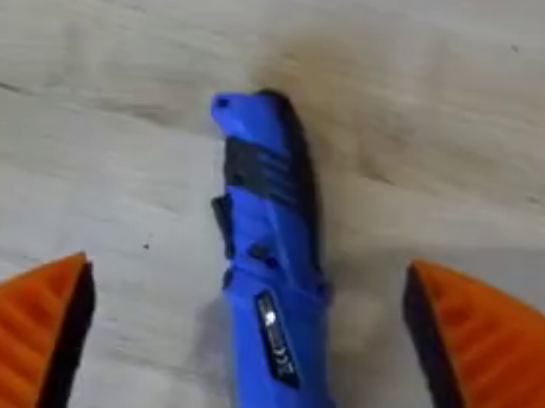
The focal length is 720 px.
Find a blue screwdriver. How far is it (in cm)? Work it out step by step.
Location: (276, 289)
Opposite edges: (230, 310), (329, 298)
Size in the image = √((329 − 230)² + (310 − 298)²) = 100 px
True size ≈ 5.1 cm
Distance = focal length × true size / size in the image = 720 × 5.1 / 100 = 36.7 cm
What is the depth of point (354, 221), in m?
0.400
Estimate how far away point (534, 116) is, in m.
0.394
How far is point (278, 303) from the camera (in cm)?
35.9
